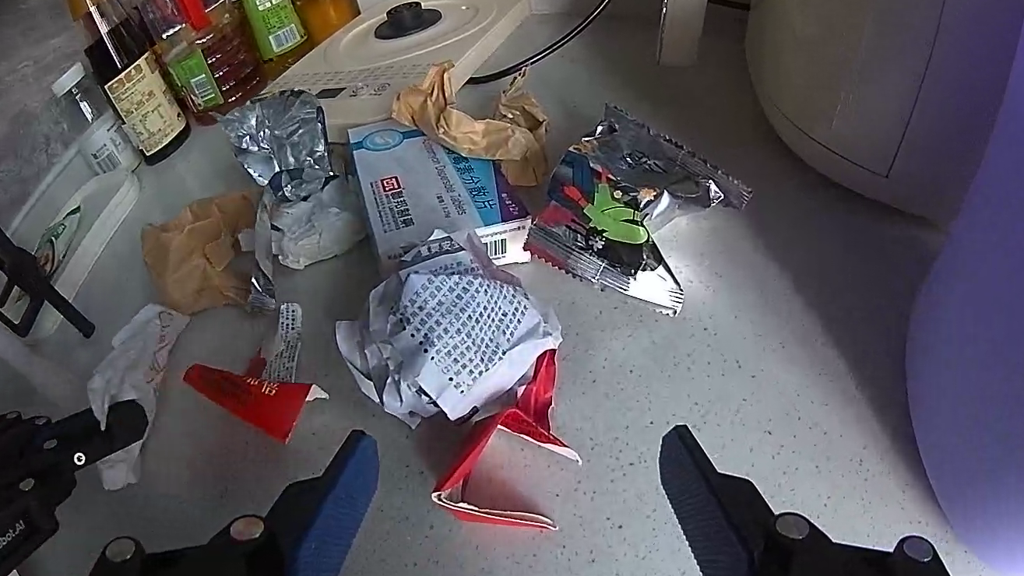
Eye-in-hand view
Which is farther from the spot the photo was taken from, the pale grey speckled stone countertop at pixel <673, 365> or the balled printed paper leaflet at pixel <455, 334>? the pale grey speckled stone countertop
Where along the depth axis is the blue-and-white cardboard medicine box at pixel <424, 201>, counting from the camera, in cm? 19.3 cm
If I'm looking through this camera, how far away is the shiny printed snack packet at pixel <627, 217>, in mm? 159 mm
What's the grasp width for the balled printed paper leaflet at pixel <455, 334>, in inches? 2.0 in
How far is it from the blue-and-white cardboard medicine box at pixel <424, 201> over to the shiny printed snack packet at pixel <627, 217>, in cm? 8.4 cm
